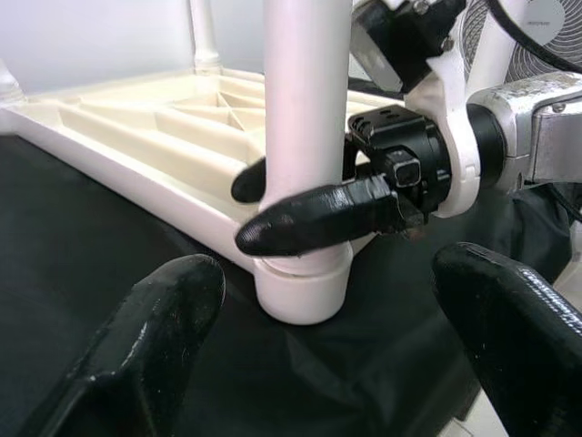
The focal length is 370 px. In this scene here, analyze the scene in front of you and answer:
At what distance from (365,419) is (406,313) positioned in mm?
66

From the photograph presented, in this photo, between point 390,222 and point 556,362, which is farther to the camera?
point 390,222

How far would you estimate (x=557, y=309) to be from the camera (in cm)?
6.5

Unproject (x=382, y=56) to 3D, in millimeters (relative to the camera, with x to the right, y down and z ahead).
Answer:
(38, -69, 159)

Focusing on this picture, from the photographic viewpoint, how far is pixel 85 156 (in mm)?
298

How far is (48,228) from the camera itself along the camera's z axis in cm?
24.3

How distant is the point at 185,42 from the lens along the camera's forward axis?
59.6 centimetres

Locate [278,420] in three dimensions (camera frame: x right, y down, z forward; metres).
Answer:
(-0.006, 0.082, 0.151)

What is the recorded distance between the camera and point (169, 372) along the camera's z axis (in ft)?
0.23

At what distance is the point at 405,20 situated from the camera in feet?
0.48

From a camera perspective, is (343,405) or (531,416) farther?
(343,405)

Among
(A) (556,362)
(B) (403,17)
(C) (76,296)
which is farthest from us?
(C) (76,296)

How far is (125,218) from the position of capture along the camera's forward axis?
0.26 meters

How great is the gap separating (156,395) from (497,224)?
0.30 m

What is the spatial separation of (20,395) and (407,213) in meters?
0.17

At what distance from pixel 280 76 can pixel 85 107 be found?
1.092ft

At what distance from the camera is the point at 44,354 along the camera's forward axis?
0.534ft

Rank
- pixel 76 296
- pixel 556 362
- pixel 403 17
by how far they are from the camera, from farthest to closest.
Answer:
pixel 76 296
pixel 403 17
pixel 556 362

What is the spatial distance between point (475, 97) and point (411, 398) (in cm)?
15.3

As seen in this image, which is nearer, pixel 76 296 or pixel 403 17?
pixel 403 17

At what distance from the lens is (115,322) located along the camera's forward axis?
63 millimetres

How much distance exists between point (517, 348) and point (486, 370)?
12mm

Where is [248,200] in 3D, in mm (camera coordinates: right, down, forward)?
(-28, -11, 227)
